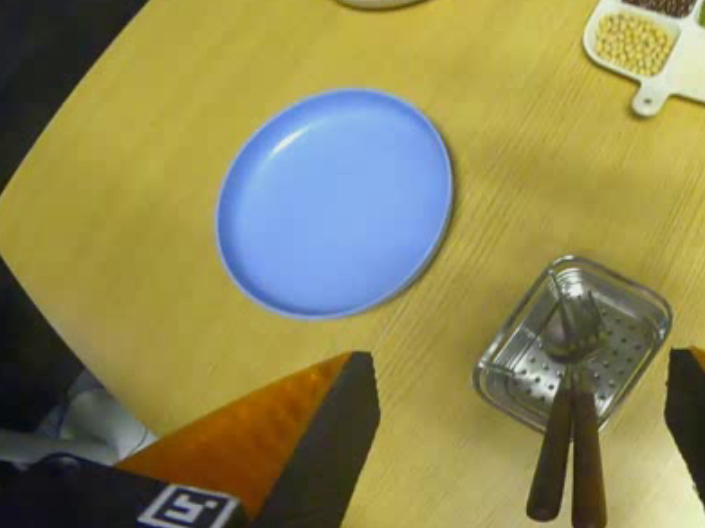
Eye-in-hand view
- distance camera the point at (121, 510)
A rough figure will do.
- 84mm.
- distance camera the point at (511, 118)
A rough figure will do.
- 431mm.
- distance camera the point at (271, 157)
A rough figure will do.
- 499mm.
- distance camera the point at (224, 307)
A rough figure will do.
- 486mm.
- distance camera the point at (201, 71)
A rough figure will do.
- 594mm.
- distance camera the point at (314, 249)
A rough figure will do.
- 456mm.
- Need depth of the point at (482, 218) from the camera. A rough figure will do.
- 413mm.
